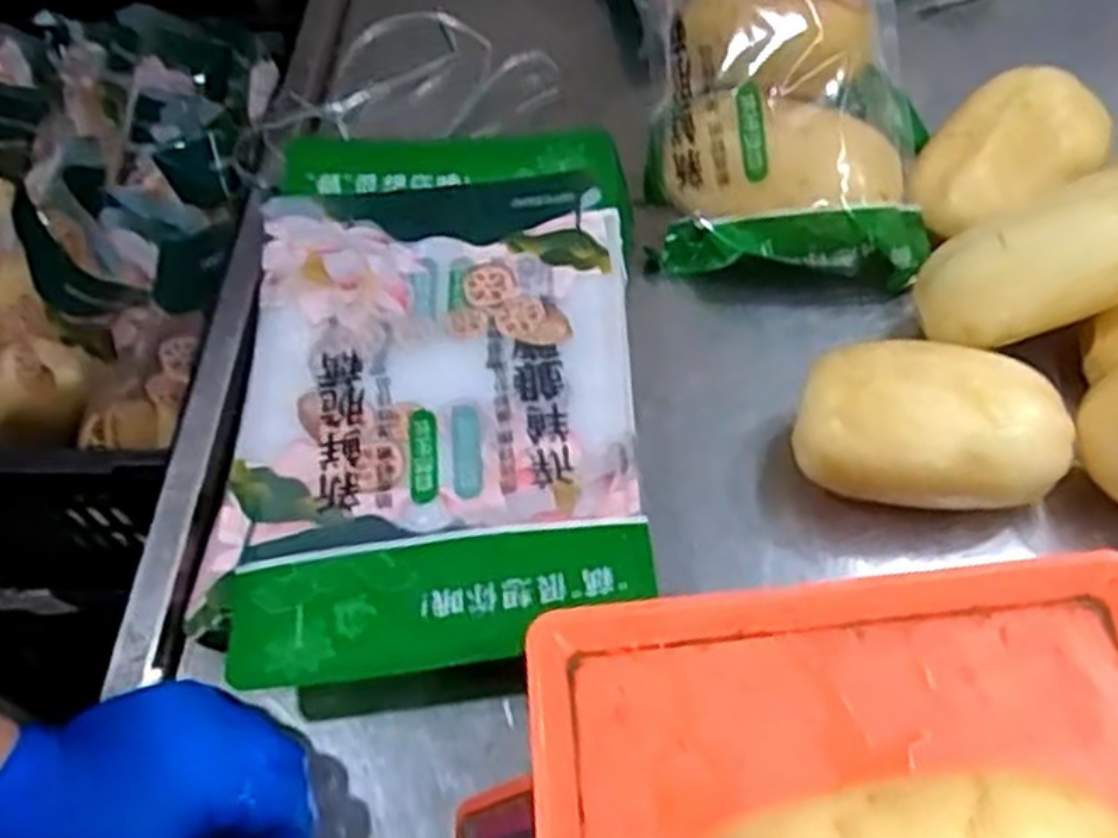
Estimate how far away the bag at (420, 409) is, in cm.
56.4
